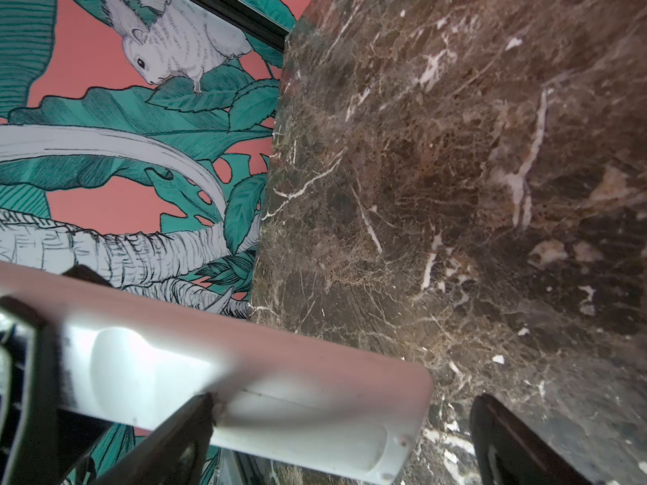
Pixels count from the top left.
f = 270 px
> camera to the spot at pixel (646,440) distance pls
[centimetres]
Approximately 9 cm.
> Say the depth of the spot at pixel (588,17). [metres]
I'd estimate 0.13 m.
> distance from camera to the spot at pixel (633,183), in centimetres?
Roughly 11 cm.
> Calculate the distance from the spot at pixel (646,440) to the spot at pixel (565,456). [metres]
Around 0.03 m.
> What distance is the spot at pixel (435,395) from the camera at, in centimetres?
17 cm from the camera.
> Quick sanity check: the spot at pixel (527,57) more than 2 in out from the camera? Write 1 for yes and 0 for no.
1
